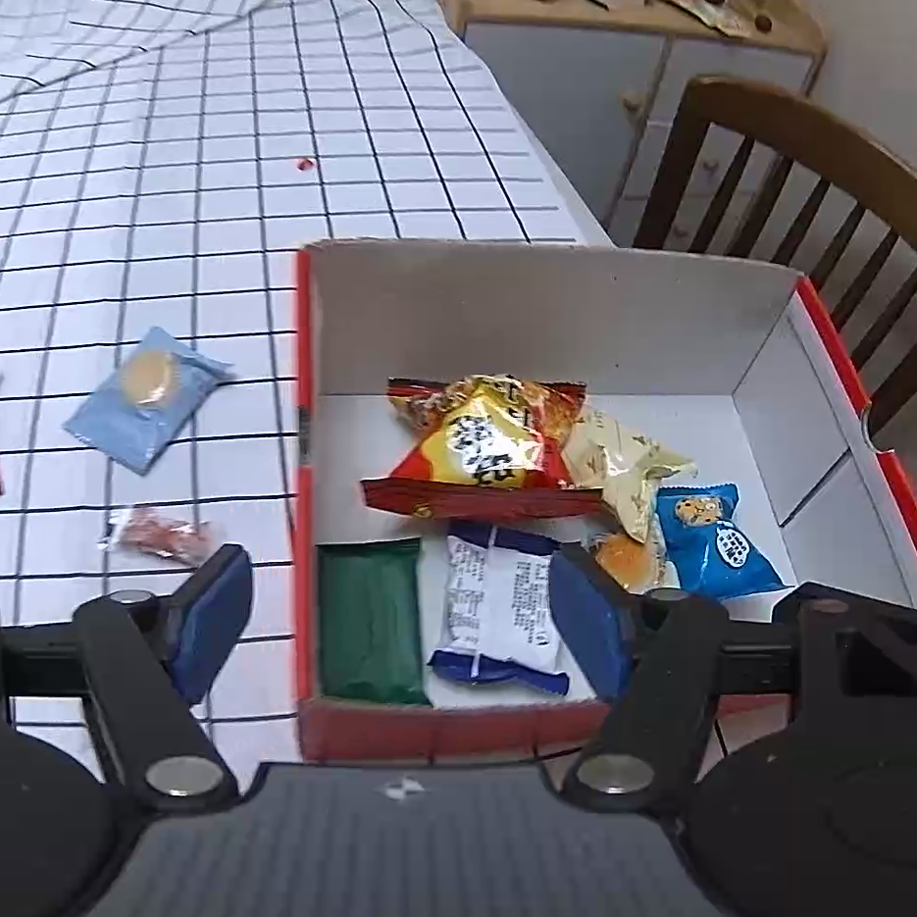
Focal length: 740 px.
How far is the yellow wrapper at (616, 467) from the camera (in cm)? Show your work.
Actual span ≈ 5.3 cm
Endpoints: (570, 433), (654, 494)
Span in the image = √((654 − 570)² + (494 − 433)²) = 104 px
Distance from the camera = focal length × actual span ÷ span in the image = 740 × 5.3 ÷ 104 = 37.7 cm
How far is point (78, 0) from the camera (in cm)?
72.4
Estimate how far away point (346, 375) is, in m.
0.406
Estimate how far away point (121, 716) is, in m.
0.069
